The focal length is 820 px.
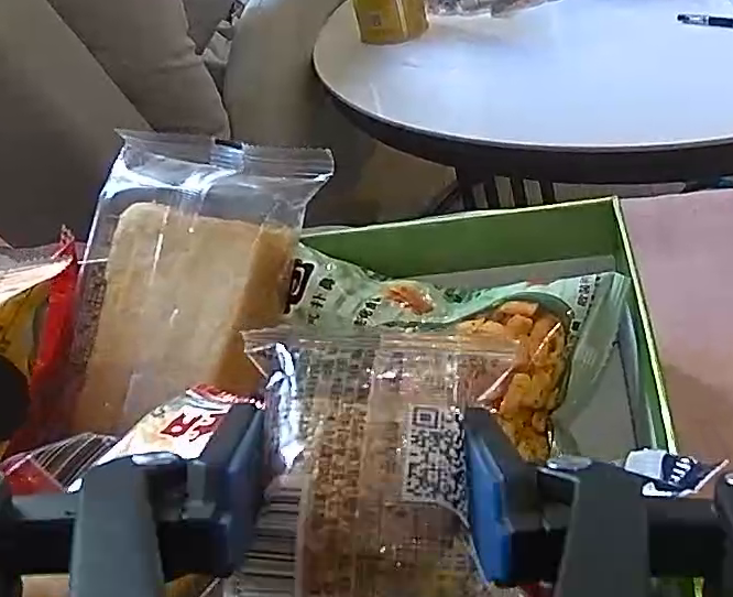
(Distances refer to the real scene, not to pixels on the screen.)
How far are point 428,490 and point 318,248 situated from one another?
0.178 metres

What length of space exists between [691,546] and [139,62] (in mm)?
619

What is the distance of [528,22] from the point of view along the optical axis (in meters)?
0.869

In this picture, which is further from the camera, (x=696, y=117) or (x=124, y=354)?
(x=696, y=117)

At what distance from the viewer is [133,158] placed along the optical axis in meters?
0.294

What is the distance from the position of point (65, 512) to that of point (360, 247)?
21.2cm

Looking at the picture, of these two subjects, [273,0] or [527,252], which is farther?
[273,0]

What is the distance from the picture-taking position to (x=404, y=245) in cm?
29.0

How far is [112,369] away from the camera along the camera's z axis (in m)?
0.280

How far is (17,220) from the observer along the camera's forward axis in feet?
2.106

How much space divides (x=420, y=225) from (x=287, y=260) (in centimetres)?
5.2

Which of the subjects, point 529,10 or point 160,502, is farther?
point 529,10

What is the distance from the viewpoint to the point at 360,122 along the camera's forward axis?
80.2 centimetres

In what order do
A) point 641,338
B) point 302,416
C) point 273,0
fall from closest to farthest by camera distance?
1. point 302,416
2. point 641,338
3. point 273,0

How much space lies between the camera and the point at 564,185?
0.705 metres

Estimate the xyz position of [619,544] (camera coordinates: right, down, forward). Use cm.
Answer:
(2.5, 2.5, 7.6)

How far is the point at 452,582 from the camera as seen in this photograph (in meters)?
0.123

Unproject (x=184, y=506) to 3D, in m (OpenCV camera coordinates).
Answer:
(-0.022, 0.025, 0.095)

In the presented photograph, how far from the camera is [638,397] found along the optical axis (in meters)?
0.231

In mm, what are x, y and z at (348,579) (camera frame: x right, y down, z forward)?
(-3, 44, 122)

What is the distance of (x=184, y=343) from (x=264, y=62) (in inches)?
24.52

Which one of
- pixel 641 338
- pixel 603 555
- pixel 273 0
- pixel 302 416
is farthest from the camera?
pixel 273 0
